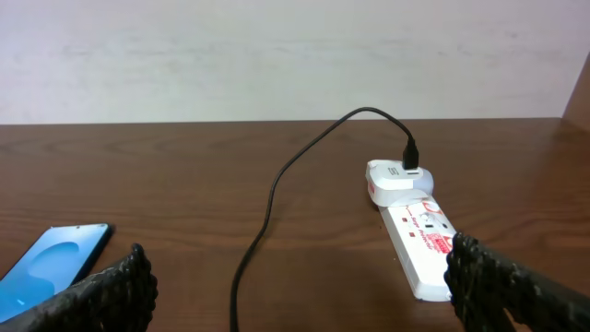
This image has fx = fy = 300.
Does the gap between the lens and pixel <371, 239> exceed 30 inches? Write 1 for yes and 0 for no.

0

Estimate the distance from the camera to pixel <191, 108>. Report lengths in inches.

24.2 inches

Pixel <429, 128>: less than 30 inches from camera? Write 1 for yes and 0 for no.

1

